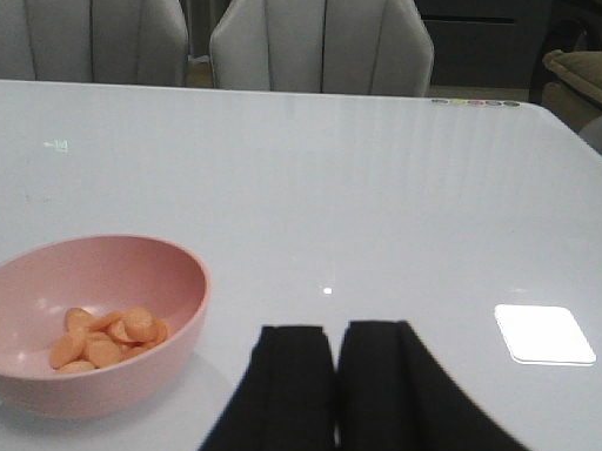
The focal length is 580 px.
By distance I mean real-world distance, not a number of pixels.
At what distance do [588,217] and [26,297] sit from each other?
1.617 ft

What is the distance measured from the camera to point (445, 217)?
55.0 cm

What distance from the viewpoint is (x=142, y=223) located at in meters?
0.52

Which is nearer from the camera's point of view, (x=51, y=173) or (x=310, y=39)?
(x=51, y=173)

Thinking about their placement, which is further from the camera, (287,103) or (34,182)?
(287,103)

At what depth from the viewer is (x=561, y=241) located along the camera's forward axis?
52.0 cm

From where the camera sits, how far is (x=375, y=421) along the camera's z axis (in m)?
0.09

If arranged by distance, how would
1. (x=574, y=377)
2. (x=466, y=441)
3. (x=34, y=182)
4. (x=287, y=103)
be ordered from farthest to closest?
(x=287, y=103), (x=34, y=182), (x=574, y=377), (x=466, y=441)

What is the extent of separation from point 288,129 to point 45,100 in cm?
34.7

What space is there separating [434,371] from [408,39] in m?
1.19

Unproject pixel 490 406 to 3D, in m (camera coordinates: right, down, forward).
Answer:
(0.112, 0.107, 0.343)

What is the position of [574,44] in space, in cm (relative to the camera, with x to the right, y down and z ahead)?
(87.0, -57.8, 181.1)

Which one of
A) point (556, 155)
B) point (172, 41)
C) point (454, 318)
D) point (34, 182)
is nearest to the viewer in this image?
point (454, 318)

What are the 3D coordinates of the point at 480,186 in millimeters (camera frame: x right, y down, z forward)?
(193, -42, 617)

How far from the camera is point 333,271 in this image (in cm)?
46.3

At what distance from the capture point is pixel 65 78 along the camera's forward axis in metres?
1.35

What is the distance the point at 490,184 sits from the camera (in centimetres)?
62.1

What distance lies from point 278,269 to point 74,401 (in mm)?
206

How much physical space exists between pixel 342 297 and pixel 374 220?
13.0cm

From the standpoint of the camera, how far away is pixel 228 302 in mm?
424

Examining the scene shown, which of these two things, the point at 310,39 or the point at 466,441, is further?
the point at 310,39

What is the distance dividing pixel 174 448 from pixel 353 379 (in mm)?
244

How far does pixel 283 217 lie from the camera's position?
1.770 ft
